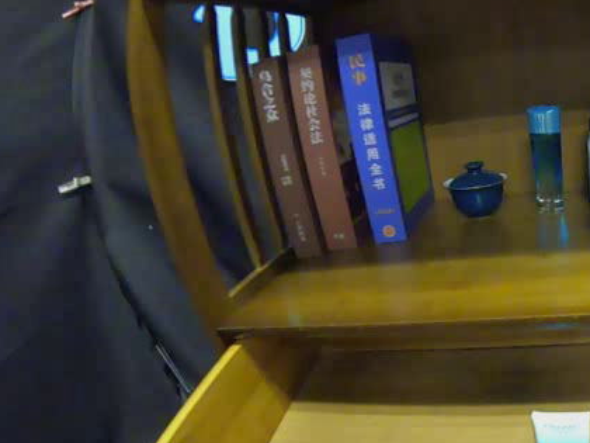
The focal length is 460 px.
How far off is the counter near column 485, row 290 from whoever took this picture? 13.9 in
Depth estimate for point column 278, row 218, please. 22.8 in
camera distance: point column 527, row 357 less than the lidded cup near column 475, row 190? yes
